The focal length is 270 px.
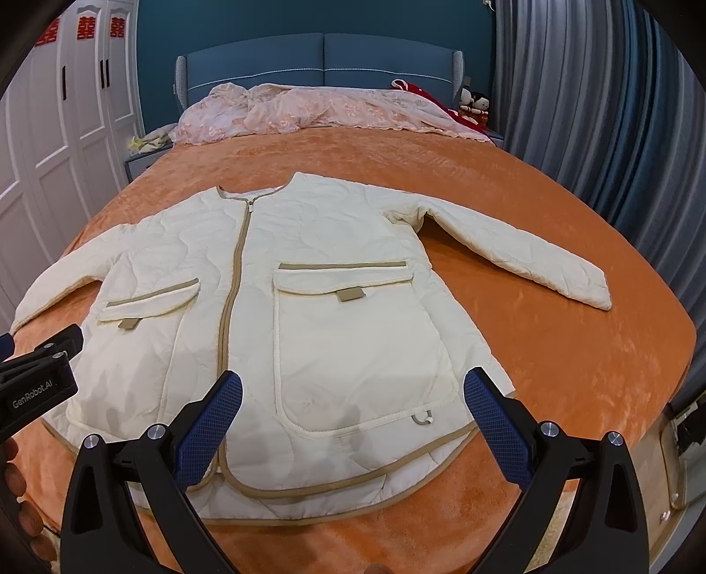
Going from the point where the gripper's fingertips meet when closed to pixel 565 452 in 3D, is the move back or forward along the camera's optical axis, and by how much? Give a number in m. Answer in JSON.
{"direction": "back", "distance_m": 0.080}

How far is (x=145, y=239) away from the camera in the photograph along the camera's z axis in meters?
0.354

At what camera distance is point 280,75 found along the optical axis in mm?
1200

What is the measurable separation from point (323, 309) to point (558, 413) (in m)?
0.256

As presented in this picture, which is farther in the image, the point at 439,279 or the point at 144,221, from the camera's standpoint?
the point at 144,221

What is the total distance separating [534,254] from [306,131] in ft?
3.506

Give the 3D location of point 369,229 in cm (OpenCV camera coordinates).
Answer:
(1.9, -8.9, 36.3)

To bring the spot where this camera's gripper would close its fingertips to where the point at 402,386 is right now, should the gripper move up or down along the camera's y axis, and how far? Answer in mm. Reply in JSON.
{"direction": "down", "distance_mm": 32}

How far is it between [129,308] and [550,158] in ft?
6.045

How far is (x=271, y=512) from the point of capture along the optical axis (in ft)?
0.456

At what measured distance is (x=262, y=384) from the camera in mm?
203

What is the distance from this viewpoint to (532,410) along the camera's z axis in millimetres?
198

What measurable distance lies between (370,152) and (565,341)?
746 mm

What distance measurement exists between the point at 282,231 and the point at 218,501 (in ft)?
1.088

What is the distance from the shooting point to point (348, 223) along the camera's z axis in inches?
14.87

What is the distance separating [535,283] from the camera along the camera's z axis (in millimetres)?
332

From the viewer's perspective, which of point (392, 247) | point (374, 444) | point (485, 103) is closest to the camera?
point (374, 444)

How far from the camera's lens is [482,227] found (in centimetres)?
37.5

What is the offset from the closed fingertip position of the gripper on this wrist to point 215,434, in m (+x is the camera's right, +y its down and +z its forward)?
(-0.050, 0.012, -0.051)

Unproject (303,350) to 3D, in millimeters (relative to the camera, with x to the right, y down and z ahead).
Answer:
(-43, 46, 225)

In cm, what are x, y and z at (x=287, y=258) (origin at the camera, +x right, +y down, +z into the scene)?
(-8.2, -4.6, 32.2)

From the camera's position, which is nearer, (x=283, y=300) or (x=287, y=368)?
(x=287, y=368)

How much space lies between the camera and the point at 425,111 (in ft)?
3.848

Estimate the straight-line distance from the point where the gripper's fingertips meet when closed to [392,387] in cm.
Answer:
8.3

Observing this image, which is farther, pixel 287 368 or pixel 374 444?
pixel 287 368

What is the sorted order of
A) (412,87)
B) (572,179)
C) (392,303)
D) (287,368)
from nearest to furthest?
(287,368) → (392,303) → (572,179) → (412,87)

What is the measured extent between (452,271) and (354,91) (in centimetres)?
133.5
